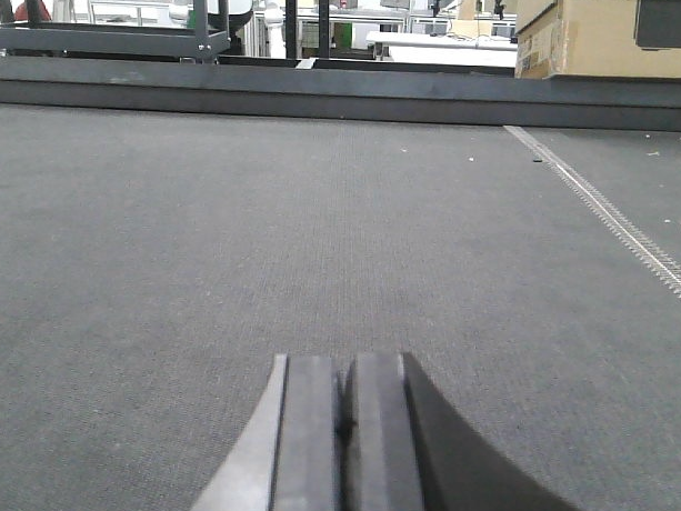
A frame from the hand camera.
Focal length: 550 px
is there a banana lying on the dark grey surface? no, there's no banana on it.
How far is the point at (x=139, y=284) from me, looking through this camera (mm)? 424 mm
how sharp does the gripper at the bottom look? a bit blurry
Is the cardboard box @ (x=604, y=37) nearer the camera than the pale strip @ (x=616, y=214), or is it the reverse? the pale strip
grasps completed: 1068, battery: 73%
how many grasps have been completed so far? 1068 grasps have been completed.
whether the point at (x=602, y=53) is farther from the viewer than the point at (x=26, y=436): yes
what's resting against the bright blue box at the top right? the box at the top right is actually brown cardboard, with a dark object in front of it.
